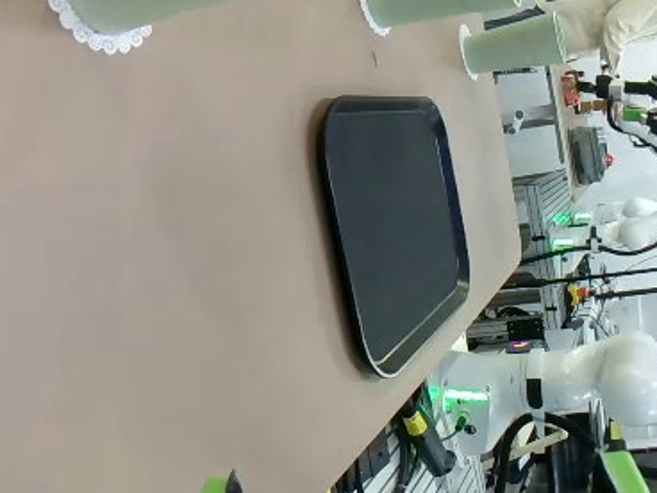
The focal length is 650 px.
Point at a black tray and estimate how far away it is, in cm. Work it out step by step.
Location: (384, 145)
Opposite edges: (373, 98), (420, 348)
Apparent span = sqrt((420 - 373)**2 + (348 - 98)**2) = 254 px
Real span ~ 27.9 cm
Distance from the camera = focal length * real span / apparent span = 650 * 27.9 / 254 = 71.4 cm
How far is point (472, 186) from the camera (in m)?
1.077
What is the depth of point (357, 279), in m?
0.601
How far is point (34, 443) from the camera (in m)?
0.246
